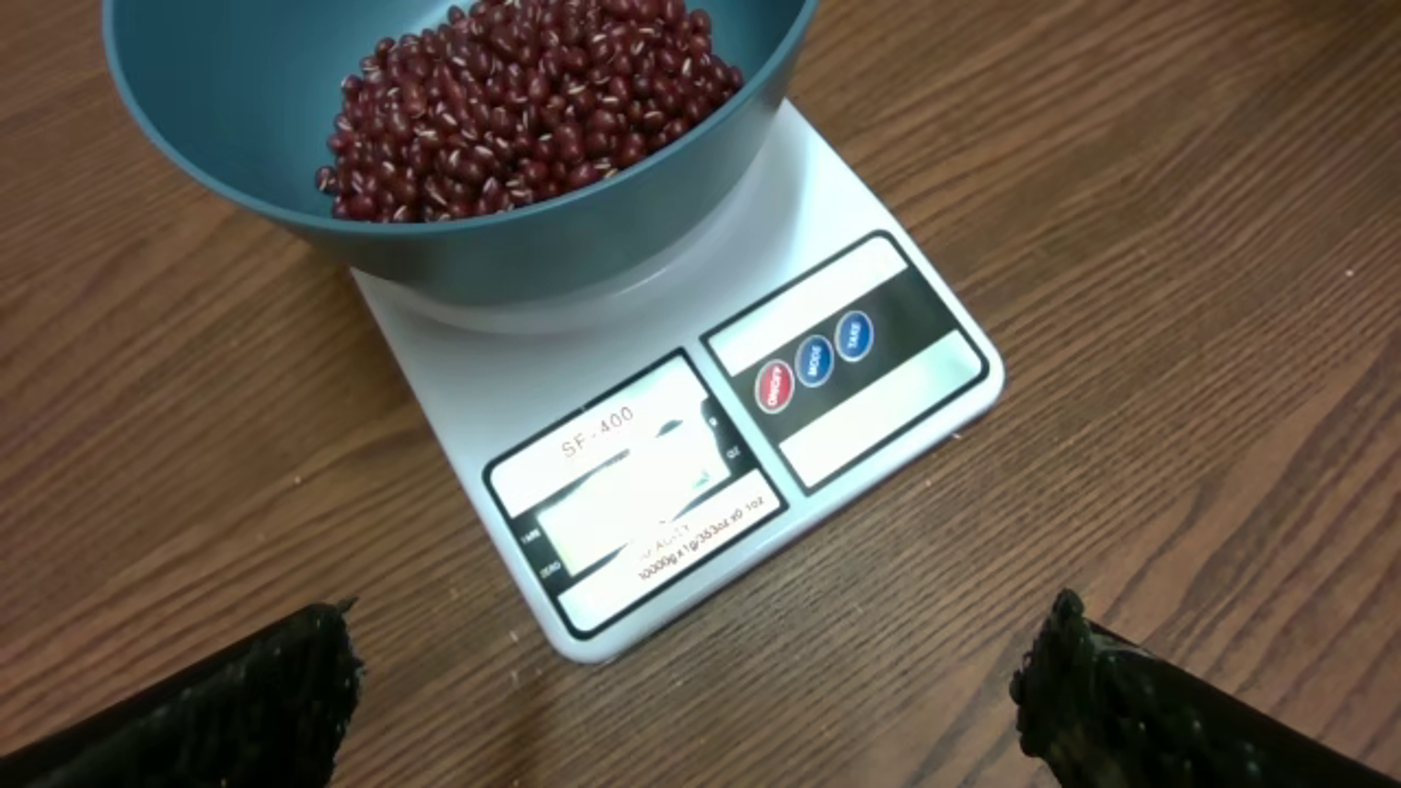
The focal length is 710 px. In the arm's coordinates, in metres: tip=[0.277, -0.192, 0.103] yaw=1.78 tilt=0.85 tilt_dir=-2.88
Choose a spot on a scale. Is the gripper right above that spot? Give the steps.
Scale: pixel (668, 412)
Spot straight below the gripper: (721, 671)
Offset right in the picture ≈ -0.015 m
Offset up in the picture ≈ 0.069 m
Picture right, in the arm's axes = (cos(yaw), sin(yaw)) = (cos(1.78), sin(1.78)) = (-0.208, 0.978)
Picture up, in the arm's axes = (-sin(yaw), cos(yaw)) = (-0.978, -0.208)
Move = offset right × picture right + offset up × picture up = -0.015 × (-0.208, 0.978) + 0.069 × (-0.978, -0.208) = (-0.064, -0.029) m
Goal = tip + move = (0.277, -0.192) + (-0.064, -0.029) = (0.213, -0.221) m
Distance to move = √((-0.064)² + (-0.029)²) = 0.070 m
Lined up (within 0.02 m)? 0.070 ≥ 0.02, so no
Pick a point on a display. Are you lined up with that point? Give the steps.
Display: pixel (629, 491)
Spot straight below the gripper: (721, 671)
Offset right in the picture ≈ -0.025 m
Offset up in the picture ≈ 0.046 m
Picture right, in the arm's axes = (cos(yaw), sin(yaw)) = (cos(1.78), sin(1.78)) = (-0.208, 0.978)
Picture up, in the arm's axes = (-sin(yaw), cos(yaw)) = (-0.978, -0.208)
Move = offset right × picture right + offset up × picture up = -0.025 × (-0.208, 0.978) + 0.046 × (-0.978, -0.208) = (-0.040, -0.034) m
Goal = tip + move = (0.277, -0.192) + (-0.040, -0.034) = (0.237, -0.226) m
Distance to move = √((-0.040)² + (-0.034)²) = 0.052 m
Lined up (within 0.02 m)? 0.052 ≥ 0.02, so no
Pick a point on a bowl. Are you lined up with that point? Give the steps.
Bowl: pixel (230, 66)
Spot straight below the gripper: (721, 671)
Offset right in the picture ≈ -0.129 m
Offset up in the picture ≈ 0.146 m
Picture right, in the arm's axes = (cos(yaw), sin(yaw)) = (cos(1.78), sin(1.78)) = (-0.208, 0.978)
Picture up, in the arm's axes = (-sin(yaw), cos(yaw)) = (-0.978, -0.208)
Move = offset right × picture right + offset up × picture up = -0.129 × (-0.208, 0.978) + 0.146 × (-0.978, -0.208) = (-0.116, -0.157) m
Goal = tip + move = (0.277, -0.192) + (-0.116, -0.157) = (0.161, -0.349) m
Distance to move = √((-0.116)² + (-0.157)²) = 0.195 m
Lined up (within 0.02 m)? 0.195 ≥ 0.02, so no
